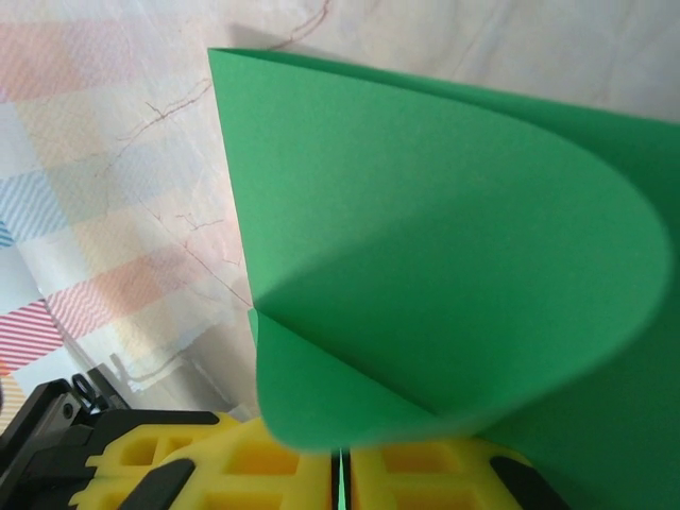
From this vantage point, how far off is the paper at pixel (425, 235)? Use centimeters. 5.7 centimeters.
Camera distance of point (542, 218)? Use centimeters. 4.5 centimeters.
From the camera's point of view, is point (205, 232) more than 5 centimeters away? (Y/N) Y.
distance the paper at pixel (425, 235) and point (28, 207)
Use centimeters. 36.1 centimeters.
